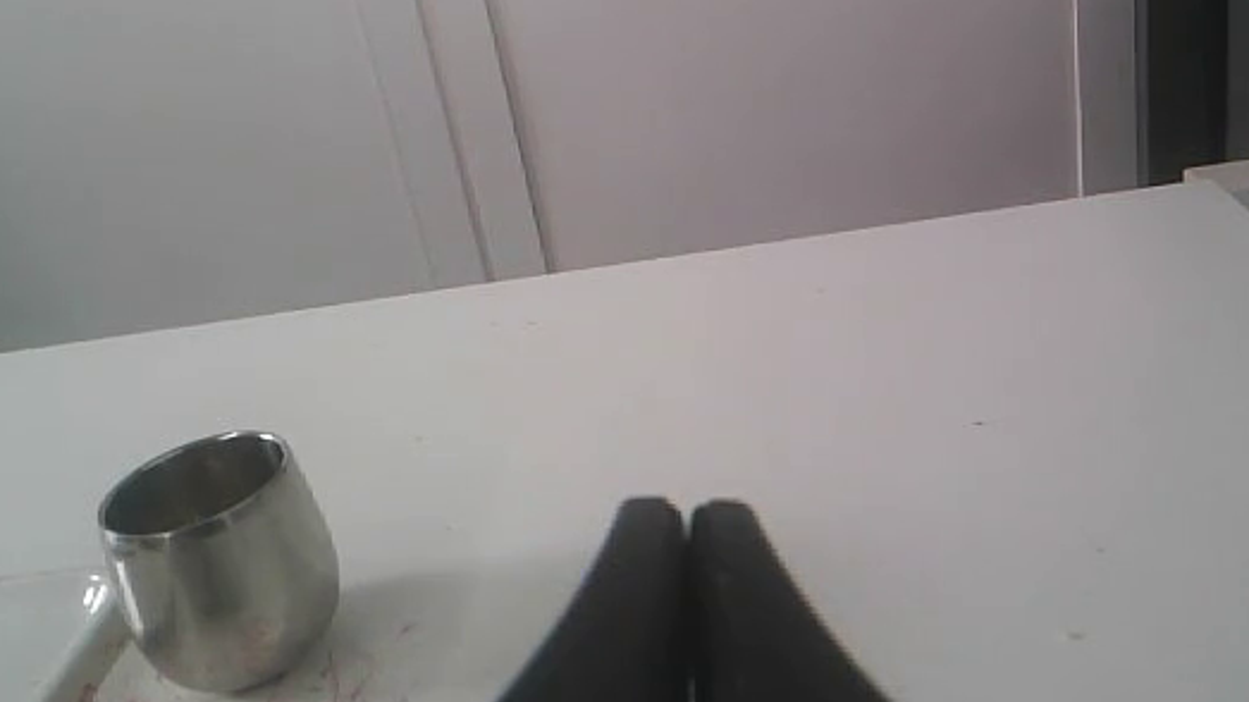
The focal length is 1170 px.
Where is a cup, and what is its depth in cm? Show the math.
Location: (216, 536)
Endpoints: (169, 451), (274, 676)
Size in pixels = sqrt((274 - 169)^2 + (676 - 451)^2) = 248 px
Physical size ≈ 9.6 cm
Distance = focal length * physical size / size in pixels = 1170 * 9.6 / 248 = 45.3 cm
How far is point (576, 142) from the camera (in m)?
1.164
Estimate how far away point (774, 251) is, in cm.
77.9
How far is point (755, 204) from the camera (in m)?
1.199
